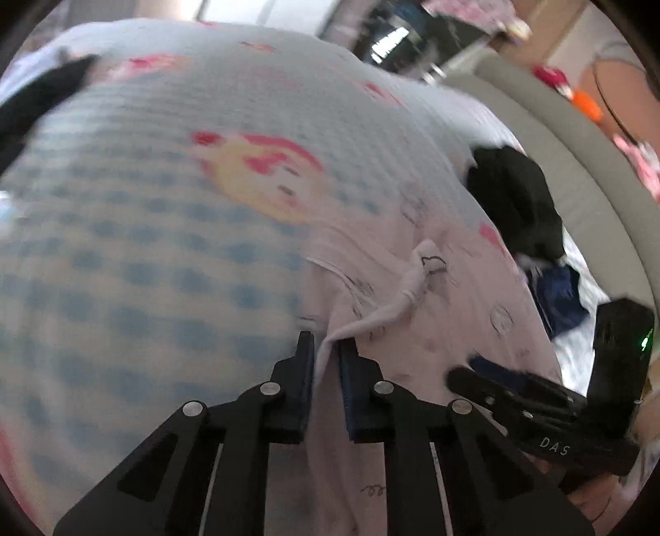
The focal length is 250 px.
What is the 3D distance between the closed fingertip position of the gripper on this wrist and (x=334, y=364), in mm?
16

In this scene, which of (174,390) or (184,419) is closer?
(184,419)

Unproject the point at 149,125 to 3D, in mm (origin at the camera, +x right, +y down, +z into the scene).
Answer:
(-166, -141, 168)

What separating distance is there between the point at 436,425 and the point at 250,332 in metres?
0.09

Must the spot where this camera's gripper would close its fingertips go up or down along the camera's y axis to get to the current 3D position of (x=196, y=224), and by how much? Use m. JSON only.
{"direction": "up", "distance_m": 0.064}

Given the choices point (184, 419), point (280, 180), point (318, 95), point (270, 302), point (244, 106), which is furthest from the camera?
point (318, 95)

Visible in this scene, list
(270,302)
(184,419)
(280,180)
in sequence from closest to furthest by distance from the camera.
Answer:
(184,419), (270,302), (280,180)

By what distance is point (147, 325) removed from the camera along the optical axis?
0.305 feet

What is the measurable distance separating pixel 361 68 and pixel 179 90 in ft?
2.45

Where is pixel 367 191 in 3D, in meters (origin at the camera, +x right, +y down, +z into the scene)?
(0.042, -0.081, 0.236)

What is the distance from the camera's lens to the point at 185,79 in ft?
0.80

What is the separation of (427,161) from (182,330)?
43.1cm

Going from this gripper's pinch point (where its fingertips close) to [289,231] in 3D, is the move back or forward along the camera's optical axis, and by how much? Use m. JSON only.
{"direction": "forward", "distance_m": 0.032}

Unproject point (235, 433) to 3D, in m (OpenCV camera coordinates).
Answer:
(-0.024, 0.043, 0.056)

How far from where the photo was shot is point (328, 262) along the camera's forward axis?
0.519ft

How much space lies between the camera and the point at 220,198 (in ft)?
0.51

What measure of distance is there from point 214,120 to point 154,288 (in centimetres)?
19.7

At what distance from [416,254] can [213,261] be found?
14.9 cm

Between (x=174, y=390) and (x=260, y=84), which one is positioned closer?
(x=174, y=390)

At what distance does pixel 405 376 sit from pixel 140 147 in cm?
25.9

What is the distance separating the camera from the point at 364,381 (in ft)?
0.28

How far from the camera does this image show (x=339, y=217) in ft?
0.62

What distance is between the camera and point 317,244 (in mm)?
164

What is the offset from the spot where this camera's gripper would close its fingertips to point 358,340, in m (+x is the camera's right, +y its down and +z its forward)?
(0.019, 0.002, 0.004)

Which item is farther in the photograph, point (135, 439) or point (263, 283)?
point (263, 283)

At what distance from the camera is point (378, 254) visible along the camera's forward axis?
178 mm

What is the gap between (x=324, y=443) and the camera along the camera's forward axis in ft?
0.32
